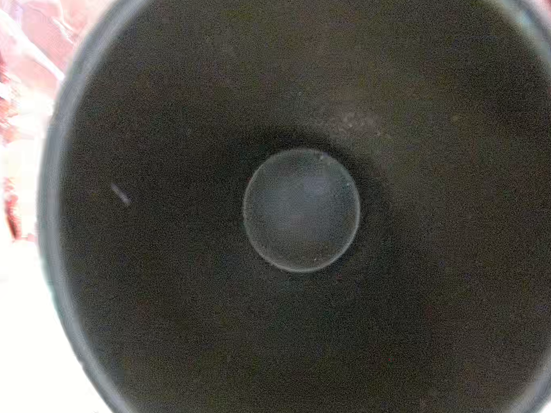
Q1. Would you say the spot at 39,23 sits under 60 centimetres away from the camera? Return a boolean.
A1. True

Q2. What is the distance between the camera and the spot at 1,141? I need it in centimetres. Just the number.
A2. 27.9

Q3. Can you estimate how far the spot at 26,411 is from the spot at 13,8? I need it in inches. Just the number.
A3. 14.8

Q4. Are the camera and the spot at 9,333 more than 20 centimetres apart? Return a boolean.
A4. True

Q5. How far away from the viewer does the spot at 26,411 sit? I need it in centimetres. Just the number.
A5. 27.6

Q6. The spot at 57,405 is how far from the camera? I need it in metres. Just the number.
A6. 0.268

